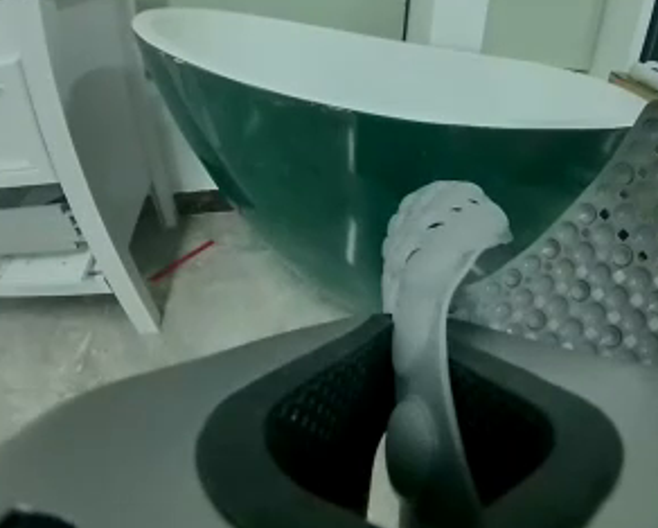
Looking at this photo, is point (291, 287) or point (345, 3) farther from where the picture was taken?
=> Point (345, 3)
Need depth of point (197, 310) from the camera.
=> 50.1 cm
I want the one farther from the camera, point (91, 143) or point (377, 10).
=> Point (377, 10)
At what distance from the camera does point (442, 23) appear?
=> 85.2 cm
How far into the scene is point (530, 12), counting from the camera?
=> 92.7 cm
How far from point (442, 23) is point (377, 10)?
=> 24.1 cm
